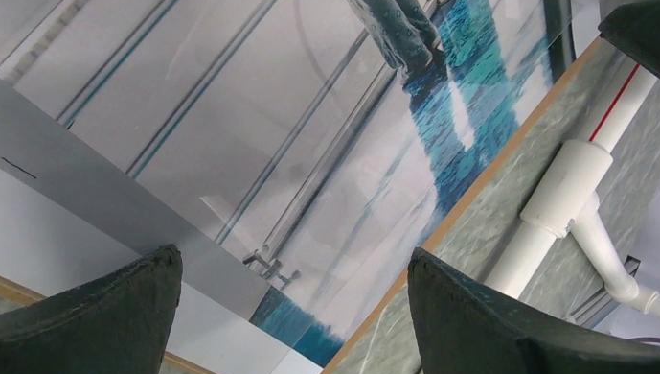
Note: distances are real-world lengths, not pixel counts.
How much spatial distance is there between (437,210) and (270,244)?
0.361ft

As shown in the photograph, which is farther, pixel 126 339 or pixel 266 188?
pixel 266 188

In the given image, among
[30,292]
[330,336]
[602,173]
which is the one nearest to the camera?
[30,292]

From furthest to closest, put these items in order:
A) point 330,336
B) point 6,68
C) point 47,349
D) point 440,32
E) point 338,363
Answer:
point 338,363, point 330,336, point 440,32, point 6,68, point 47,349

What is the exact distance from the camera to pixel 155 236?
14.3 centimetres

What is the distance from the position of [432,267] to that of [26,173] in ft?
0.39

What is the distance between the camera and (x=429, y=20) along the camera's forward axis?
185mm

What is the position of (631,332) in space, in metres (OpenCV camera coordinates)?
(0.476, 0.230, 0.660)

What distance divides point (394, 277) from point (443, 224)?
0.145 feet

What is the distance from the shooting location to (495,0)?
0.679 feet

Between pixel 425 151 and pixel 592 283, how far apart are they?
0.44 meters

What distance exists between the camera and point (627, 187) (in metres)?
0.46

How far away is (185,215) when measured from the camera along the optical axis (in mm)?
147

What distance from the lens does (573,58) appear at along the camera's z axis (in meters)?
0.27

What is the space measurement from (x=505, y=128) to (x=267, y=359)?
18.9 centimetres

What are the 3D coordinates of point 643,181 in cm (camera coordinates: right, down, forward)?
(36.0, -0.5, 49.0)

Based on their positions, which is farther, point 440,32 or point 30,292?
point 440,32

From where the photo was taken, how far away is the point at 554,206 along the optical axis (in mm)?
297

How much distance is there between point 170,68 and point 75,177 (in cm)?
4.4

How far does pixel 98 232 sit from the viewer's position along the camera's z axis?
5.12 inches

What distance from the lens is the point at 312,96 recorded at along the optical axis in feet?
0.53

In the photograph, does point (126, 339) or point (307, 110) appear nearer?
point (126, 339)

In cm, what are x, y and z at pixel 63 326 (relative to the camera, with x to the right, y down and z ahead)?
(-5.1, 2.7, 7.5)
